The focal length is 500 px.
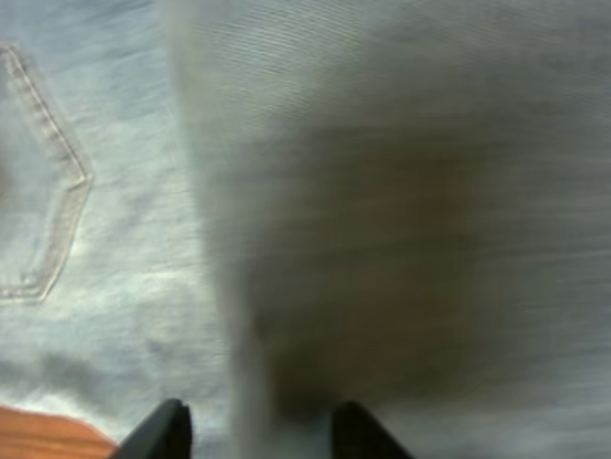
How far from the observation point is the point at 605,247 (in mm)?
168

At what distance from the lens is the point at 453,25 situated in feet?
0.548

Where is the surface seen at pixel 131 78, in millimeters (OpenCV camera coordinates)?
(-69, -60, 193)

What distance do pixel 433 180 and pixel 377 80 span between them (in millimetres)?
39

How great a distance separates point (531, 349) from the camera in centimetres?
17.5

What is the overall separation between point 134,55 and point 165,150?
0.128ft

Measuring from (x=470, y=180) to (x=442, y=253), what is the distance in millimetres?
26

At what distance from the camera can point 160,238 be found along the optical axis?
7.85 inches

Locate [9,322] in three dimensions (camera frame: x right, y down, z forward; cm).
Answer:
(-14.0, 4.4, 21.9)

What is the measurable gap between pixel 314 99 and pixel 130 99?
0.249 feet

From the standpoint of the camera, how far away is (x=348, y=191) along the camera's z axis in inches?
6.89

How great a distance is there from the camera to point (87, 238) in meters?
0.205

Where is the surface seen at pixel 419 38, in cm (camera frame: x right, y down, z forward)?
(3.7, -6.3, 16.9)

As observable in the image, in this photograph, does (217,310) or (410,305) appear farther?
(217,310)

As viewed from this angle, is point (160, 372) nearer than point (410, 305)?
No

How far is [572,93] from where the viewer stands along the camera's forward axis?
0.164 metres

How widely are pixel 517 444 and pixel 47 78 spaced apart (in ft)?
0.759

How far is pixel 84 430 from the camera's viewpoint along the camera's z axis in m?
0.245

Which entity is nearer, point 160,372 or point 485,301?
point 485,301

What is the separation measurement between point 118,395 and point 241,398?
0.057 metres

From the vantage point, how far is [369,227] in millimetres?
175
